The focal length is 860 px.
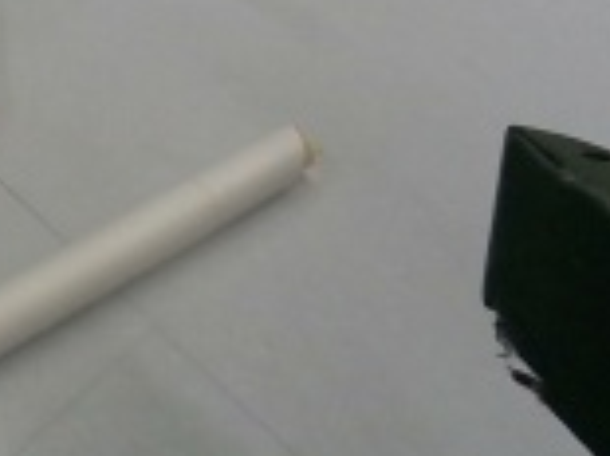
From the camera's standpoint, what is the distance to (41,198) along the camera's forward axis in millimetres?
192

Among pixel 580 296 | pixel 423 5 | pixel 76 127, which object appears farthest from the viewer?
pixel 423 5

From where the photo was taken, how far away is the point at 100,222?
19.1 cm

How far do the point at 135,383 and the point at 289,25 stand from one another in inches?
4.27

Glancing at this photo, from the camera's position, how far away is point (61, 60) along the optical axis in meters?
0.21

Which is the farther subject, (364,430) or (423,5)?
(423,5)

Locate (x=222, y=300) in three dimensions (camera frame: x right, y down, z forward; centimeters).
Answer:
(-1.8, 1.5, 18.5)

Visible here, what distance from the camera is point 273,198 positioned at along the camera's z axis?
20.1 cm

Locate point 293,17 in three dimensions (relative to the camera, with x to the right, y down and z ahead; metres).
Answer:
(-0.003, -0.058, 0.233)

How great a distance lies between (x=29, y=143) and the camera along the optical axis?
0.20 meters

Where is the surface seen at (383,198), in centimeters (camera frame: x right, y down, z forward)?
(1.7, -0.7, 20.5)

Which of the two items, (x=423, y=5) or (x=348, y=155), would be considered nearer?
(x=348, y=155)

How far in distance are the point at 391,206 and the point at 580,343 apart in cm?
11.3

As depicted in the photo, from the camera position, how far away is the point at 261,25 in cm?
23.0

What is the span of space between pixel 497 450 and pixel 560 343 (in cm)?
8.8

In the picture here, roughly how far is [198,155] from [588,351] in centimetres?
12.8

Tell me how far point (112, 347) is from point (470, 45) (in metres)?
0.13

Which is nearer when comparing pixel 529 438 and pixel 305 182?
pixel 529 438

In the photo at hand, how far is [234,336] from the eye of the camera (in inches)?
7.13

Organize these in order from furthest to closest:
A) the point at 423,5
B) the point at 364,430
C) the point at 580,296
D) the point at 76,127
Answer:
1. the point at 423,5
2. the point at 76,127
3. the point at 364,430
4. the point at 580,296

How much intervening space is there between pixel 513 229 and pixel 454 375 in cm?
8.7

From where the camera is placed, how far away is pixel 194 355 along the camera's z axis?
0.18 m

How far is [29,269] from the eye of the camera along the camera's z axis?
18.2cm
